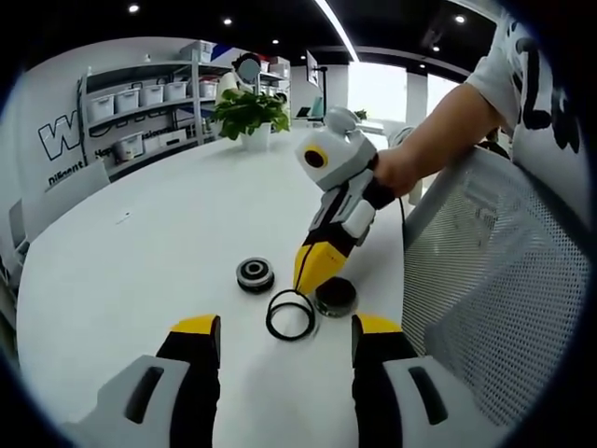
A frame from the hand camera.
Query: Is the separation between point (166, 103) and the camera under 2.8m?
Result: yes
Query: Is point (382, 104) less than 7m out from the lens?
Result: yes
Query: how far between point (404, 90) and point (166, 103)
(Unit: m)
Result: 5.12m
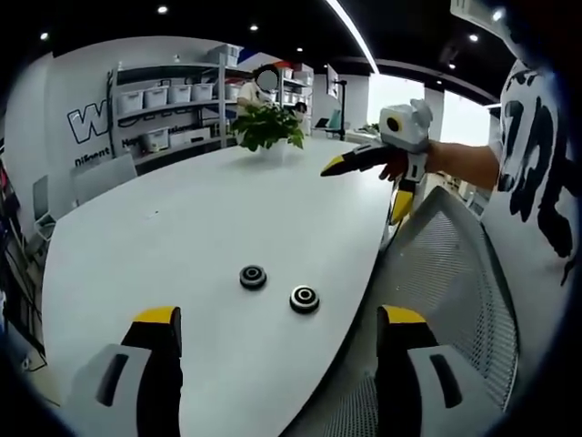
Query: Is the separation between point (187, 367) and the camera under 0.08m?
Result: no
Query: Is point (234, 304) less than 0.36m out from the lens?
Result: yes
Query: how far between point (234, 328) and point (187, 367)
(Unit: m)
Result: 0.09m
